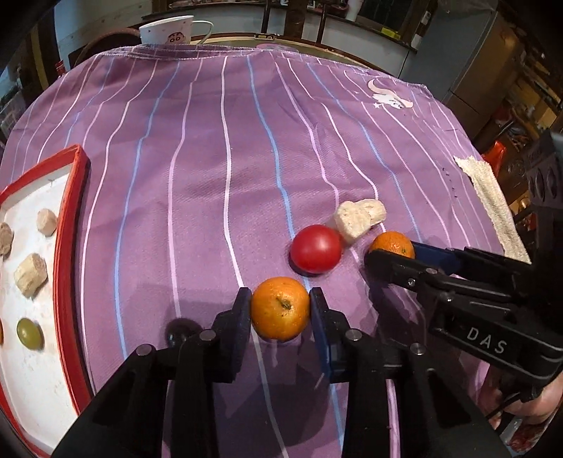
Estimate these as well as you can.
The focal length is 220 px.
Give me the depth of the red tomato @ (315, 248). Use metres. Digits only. 0.128
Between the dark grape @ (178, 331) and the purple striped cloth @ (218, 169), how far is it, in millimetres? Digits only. 122
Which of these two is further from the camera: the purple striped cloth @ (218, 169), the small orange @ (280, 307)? purple striped cloth
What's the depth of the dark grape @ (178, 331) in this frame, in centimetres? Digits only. 9.7
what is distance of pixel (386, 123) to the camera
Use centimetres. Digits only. 25.9
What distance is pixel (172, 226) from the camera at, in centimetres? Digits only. 14.0
